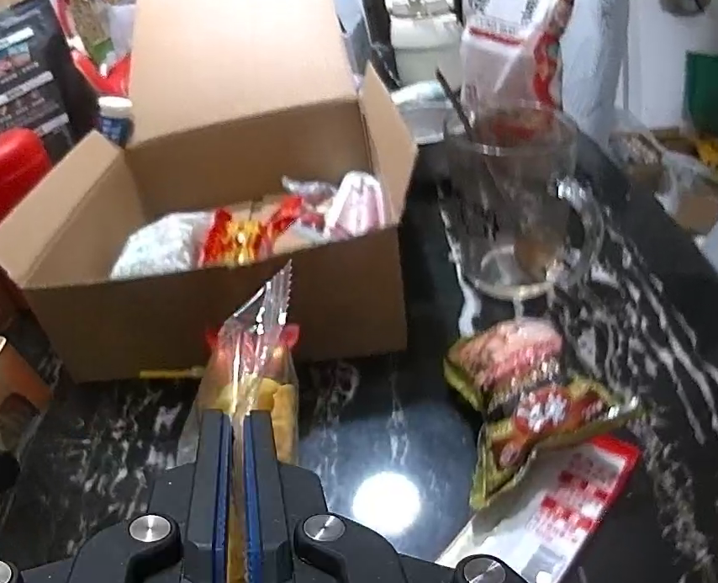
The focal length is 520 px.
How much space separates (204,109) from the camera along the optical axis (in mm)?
459

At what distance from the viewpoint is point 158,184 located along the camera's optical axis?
1.580 feet

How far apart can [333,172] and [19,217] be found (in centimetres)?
29.1

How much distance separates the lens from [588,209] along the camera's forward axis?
0.27m

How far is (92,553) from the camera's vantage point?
0.07 m

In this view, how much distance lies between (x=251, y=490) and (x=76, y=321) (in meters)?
0.25

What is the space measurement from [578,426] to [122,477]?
24.0 centimetres

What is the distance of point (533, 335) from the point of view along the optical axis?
241 mm

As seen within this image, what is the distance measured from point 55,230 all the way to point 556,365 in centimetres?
33.6

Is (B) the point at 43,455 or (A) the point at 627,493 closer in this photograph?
(A) the point at 627,493

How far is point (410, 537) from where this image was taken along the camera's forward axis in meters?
0.22

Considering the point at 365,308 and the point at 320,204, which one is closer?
the point at 365,308

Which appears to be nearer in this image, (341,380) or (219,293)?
(219,293)

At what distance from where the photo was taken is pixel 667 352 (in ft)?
0.93

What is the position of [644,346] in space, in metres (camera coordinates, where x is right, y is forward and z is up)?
(0.183, 0.290, -0.033)

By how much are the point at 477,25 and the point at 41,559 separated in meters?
0.52

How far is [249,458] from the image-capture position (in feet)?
0.34

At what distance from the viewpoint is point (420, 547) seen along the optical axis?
0.22 metres

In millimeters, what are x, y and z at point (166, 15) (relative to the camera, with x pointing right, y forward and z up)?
(-204, 500, 318)

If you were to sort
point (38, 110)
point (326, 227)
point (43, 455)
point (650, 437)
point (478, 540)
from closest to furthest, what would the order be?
point (478, 540) < point (650, 437) < point (43, 455) < point (326, 227) < point (38, 110)

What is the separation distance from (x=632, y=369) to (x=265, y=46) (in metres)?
0.43

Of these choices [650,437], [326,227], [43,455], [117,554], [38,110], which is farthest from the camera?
[38,110]

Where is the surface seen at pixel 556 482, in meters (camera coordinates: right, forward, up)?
(0.097, 0.222, -0.088)
